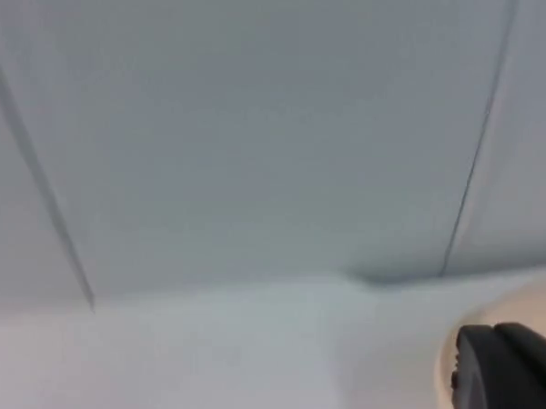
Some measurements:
**Question:** Where along the depth axis is the spot at (125, 255), counting from the camera? Measure in millimetres.
**Answer:** around 560 mm

**Question:** camera to the spot at (527, 111) longer than camera to the spot at (459, 219)?
**Answer:** no

**Question:** Estimate the true distance between the spot at (527, 111) and the spot at (60, 301). Measure in millimetres.
**Answer:** around 500 mm

**Question:** Estimate the distance between the camera and the spot at (246, 174). Measure in millimetres.
**Answer:** around 507 mm

**Question:** dist the spot at (187, 80) to the spot at (459, 219)? Measure in millimetres.
**Answer:** around 338 mm

**Question:** Could you work out the distance between the spot at (170, 80) and the spot at (125, 255)? Measure in millimetres.
**Answer:** around 211 mm

**Question:** What's the distance to the spot at (187, 80) from the camera position? Measure in millimetres.
**Answer:** around 427 mm

